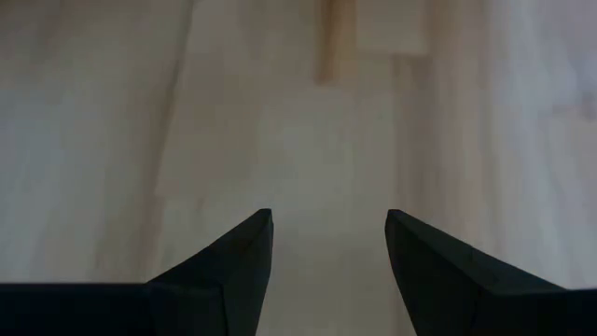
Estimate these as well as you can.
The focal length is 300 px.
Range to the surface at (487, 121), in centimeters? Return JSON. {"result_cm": 16.4}
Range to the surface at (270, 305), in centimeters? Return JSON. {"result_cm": 13.1}
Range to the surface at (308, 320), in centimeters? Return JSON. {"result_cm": 13.0}
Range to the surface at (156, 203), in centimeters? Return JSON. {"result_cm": 13.9}
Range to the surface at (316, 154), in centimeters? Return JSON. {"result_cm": 15.2}
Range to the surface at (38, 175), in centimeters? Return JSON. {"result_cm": 13.9}
